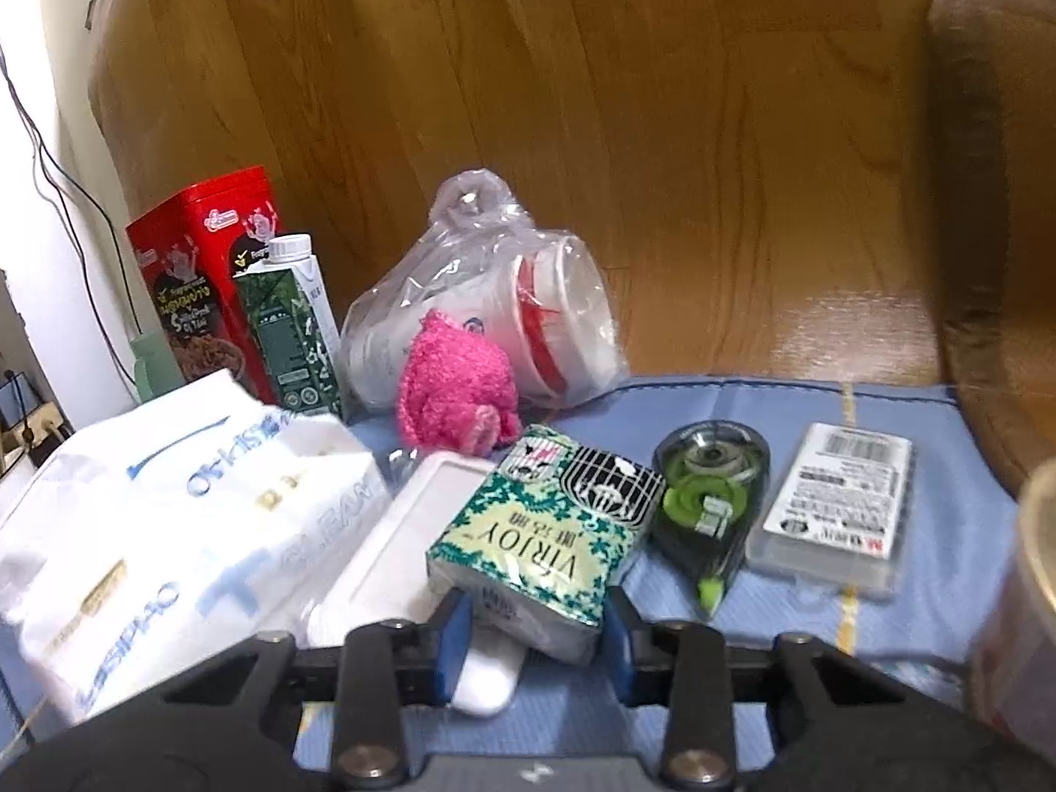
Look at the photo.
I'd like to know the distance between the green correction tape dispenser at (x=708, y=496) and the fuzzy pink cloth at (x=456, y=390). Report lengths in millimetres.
approximately 118 mm

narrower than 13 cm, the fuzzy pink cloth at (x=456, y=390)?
yes

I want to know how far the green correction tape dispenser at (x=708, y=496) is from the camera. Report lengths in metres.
approximately 0.192 m

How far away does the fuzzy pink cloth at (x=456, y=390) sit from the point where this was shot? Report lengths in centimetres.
approximately 24.5 cm

